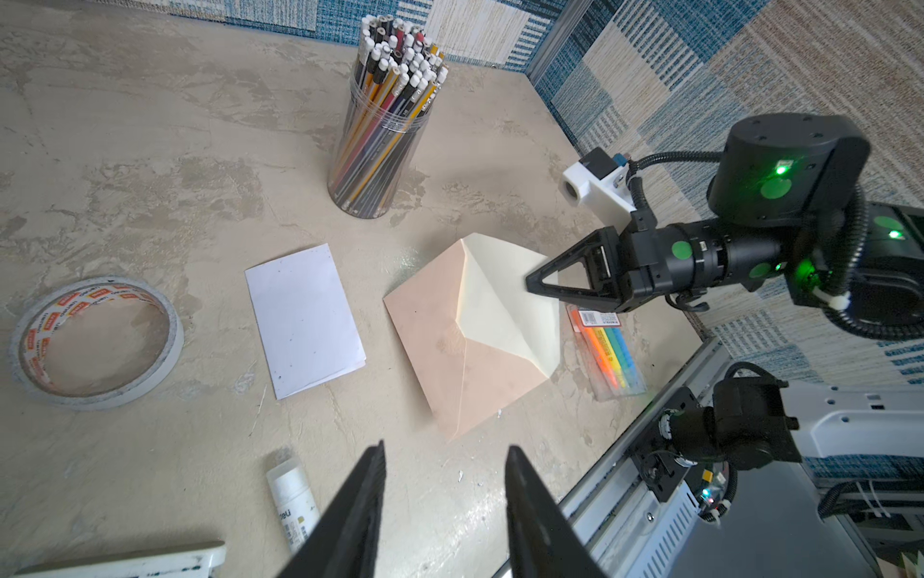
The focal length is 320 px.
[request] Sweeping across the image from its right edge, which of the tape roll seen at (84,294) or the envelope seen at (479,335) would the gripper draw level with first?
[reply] The envelope
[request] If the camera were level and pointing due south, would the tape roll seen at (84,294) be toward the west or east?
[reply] East
